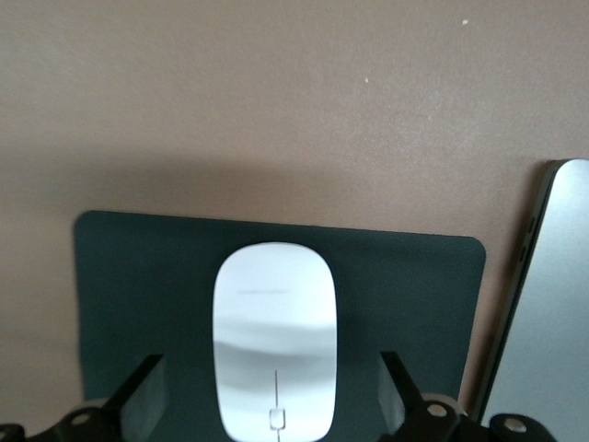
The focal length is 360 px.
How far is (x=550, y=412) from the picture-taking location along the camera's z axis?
193mm

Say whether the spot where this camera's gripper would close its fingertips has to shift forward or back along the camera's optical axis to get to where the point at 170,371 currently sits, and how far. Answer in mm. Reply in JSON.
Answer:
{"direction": "forward", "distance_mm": 26}

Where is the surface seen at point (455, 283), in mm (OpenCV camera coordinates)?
(81, 30, 182)

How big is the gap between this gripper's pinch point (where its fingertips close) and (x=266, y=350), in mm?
8

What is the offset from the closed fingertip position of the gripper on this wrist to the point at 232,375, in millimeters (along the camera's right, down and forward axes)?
(-21, 11, 9)

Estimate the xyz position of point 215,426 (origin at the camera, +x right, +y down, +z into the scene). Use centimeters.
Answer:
(-4.6, 11.3, 19.9)

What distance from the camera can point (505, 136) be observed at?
0.548 ft

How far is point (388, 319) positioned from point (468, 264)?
0.161 ft

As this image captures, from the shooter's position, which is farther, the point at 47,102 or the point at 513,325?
the point at 513,325

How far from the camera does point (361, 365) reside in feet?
0.631

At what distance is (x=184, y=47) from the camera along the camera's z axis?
6.14 inches

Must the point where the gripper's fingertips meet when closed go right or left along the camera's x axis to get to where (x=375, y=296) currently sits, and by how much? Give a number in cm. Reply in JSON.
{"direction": "right", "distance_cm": 5.0}

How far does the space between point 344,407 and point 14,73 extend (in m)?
0.231

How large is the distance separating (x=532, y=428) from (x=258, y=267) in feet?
0.376

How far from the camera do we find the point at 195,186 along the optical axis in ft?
0.556

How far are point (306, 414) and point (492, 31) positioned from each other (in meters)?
0.200

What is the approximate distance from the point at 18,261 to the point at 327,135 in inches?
6.45

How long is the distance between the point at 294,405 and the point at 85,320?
116 mm

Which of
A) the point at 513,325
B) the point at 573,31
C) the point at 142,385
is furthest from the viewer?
the point at 513,325

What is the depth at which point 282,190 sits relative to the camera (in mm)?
171

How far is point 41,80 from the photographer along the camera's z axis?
0.518ft

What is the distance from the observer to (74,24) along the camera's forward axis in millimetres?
153

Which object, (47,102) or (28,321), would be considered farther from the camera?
(28,321)

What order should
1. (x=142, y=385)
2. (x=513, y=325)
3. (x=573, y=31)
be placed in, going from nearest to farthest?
1. (x=142, y=385)
2. (x=573, y=31)
3. (x=513, y=325)

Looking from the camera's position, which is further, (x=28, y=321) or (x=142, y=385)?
(x=28, y=321)

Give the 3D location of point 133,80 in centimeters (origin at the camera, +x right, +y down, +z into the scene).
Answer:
(-7.3, -6.5, 15.9)

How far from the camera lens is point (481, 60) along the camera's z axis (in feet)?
0.523
